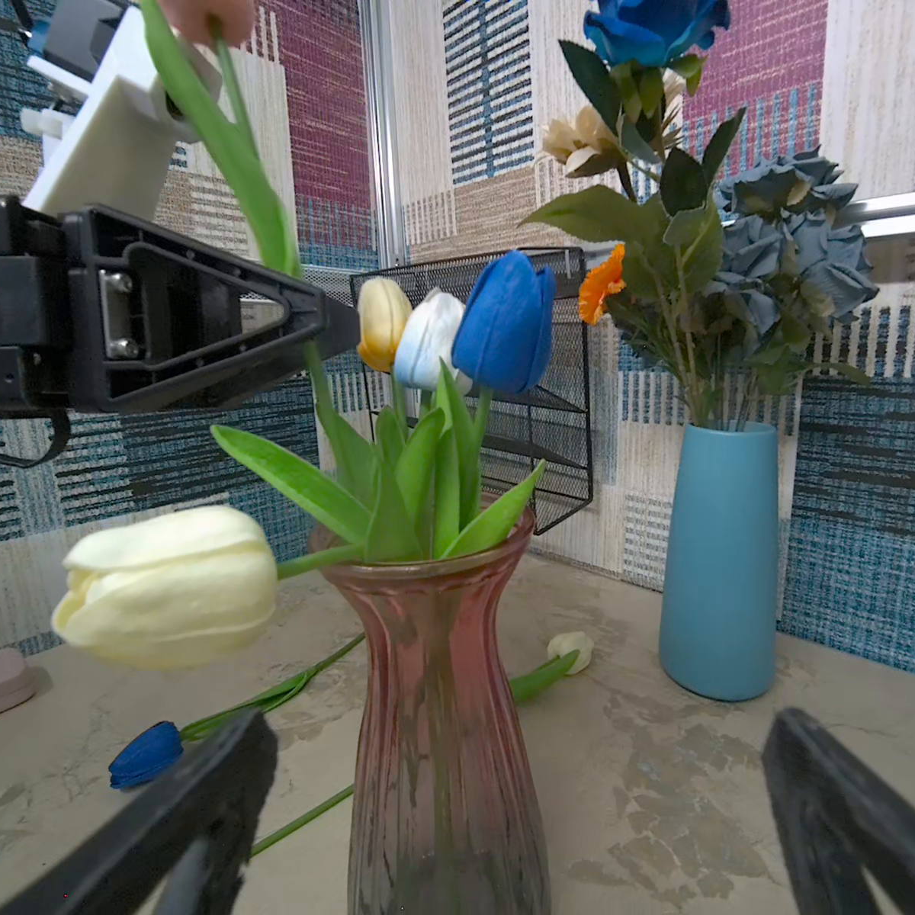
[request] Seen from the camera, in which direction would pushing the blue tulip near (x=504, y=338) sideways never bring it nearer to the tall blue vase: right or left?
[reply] left
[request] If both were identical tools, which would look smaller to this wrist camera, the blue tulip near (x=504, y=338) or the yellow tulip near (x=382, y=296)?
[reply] the yellow tulip
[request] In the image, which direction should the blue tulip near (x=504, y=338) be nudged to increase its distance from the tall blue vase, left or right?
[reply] left
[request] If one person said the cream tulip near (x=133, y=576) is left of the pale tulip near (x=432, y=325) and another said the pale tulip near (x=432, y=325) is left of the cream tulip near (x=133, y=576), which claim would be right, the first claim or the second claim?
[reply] the first claim
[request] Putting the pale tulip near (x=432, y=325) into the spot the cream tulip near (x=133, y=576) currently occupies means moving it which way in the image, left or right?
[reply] left
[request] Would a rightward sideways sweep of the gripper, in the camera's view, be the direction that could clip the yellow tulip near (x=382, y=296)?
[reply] no
